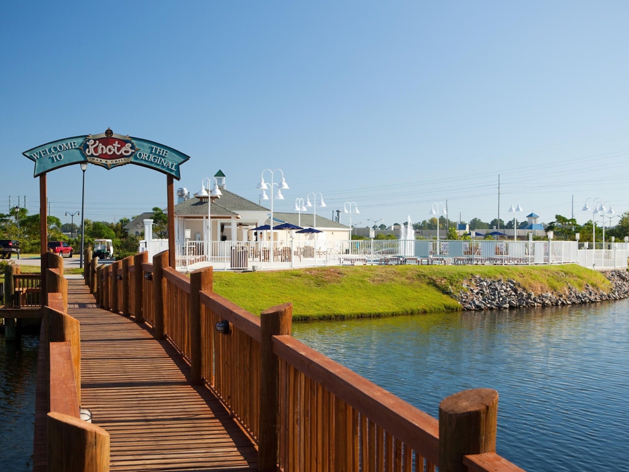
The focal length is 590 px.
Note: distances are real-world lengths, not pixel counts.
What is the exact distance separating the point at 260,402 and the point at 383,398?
1.93 m

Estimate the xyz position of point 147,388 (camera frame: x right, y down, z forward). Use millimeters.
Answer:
(-1892, 1723, 6702)

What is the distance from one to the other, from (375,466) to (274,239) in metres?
44.2

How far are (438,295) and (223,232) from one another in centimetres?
1682

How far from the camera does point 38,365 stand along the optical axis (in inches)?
276

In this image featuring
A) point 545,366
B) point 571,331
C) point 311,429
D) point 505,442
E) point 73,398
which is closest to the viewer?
point 73,398

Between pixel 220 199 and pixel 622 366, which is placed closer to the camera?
pixel 622 366

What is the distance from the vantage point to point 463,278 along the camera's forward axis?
33141mm

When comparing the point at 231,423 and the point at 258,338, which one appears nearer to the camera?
the point at 258,338

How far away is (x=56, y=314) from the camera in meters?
4.15

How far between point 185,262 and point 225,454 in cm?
2381

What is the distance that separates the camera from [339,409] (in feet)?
11.5

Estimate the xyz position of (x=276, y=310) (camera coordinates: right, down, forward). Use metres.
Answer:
(-0.28, 0.55, 4.35)

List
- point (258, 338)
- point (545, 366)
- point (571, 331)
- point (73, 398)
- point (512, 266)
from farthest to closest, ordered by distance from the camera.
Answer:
point (512, 266) > point (571, 331) > point (545, 366) > point (258, 338) > point (73, 398)

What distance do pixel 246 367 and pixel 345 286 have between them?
79.1ft

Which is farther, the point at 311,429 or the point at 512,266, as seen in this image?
the point at 512,266

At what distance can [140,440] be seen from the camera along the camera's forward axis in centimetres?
507

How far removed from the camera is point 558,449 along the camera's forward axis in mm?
10507

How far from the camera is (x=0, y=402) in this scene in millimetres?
13454

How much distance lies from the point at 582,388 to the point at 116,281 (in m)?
11.6

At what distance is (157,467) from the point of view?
4.48 metres

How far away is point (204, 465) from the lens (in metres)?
4.57

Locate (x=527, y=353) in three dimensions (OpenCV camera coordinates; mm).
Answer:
(6887, 3814, 19087)
